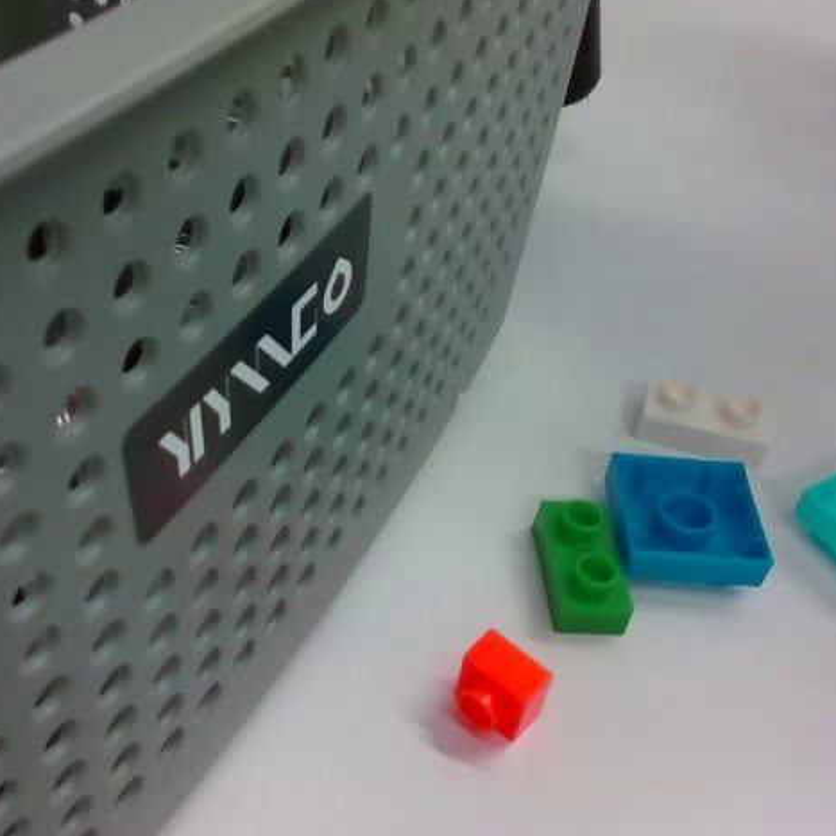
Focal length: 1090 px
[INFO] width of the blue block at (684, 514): 3.4 centimeters
